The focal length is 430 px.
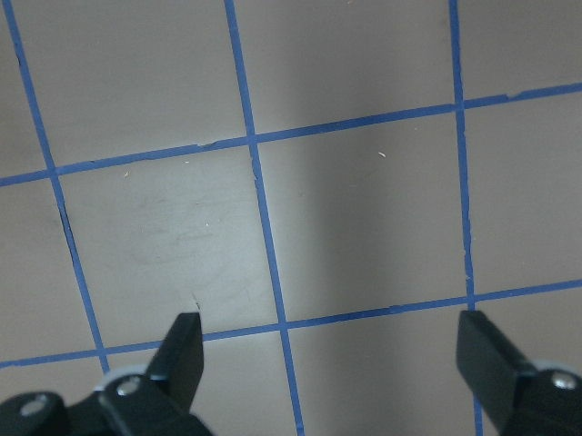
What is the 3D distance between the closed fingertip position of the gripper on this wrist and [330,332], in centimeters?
40.5

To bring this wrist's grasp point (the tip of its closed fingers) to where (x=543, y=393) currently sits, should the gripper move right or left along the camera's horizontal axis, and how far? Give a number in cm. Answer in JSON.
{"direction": "right", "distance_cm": 4.3}

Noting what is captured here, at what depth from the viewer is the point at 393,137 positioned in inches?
19.41

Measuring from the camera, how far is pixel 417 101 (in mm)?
484

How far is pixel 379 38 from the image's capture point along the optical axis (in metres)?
0.469

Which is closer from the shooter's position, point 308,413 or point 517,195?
point 517,195

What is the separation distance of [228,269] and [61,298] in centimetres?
21.7

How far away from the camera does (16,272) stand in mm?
530

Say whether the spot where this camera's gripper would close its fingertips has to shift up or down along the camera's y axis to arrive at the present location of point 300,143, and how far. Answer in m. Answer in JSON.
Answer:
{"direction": "up", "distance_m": 0.124}

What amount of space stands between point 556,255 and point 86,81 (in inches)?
23.40

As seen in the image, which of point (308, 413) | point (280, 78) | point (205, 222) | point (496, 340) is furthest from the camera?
point (308, 413)

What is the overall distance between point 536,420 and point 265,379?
20.50 inches

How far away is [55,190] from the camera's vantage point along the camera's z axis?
1.664ft

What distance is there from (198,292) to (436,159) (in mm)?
331

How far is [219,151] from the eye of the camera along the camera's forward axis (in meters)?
0.497

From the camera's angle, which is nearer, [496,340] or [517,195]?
[496,340]

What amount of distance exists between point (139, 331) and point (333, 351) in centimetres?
25.1

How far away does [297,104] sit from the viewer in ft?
1.591

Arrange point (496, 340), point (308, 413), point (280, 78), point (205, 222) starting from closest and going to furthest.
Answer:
1. point (496, 340)
2. point (280, 78)
3. point (205, 222)
4. point (308, 413)

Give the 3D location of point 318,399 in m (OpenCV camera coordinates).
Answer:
(0.027, 0.245, 0.569)

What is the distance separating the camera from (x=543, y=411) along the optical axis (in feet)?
0.285

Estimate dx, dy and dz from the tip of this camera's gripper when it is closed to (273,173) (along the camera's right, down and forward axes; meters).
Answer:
(-0.041, -0.090, 0.343)

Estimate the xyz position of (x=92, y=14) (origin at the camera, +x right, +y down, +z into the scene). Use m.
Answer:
(-0.226, -0.221, 0.464)

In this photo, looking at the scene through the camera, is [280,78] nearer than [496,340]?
No

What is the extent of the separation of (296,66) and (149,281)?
12.37 inches

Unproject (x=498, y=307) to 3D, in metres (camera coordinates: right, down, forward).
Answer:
(0.254, 0.116, 0.540)

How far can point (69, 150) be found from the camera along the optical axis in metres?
0.497
